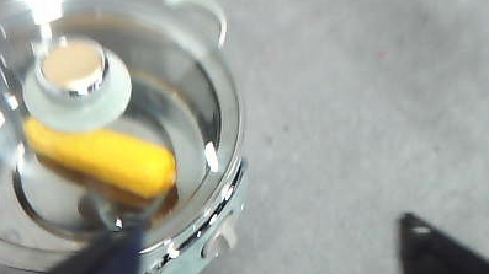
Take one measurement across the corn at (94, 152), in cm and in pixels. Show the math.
Real size ≈ 13.4 cm
Endpoints: (25, 129), (175, 179)
Apparent size = √((175 - 25)² + (179 - 129)²) = 158 px
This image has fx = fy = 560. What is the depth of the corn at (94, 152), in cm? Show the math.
Depth = focal length · real size / apparent size = 560 · 13.4 / 158 = 47.5 cm
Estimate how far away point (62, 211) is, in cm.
47.3
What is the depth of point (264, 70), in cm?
62.3
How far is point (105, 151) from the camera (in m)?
0.464
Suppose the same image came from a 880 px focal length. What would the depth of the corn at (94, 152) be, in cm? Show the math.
Depth = focal length · real size / apparent size = 880 · 13.4 / 158 = 74.6 cm
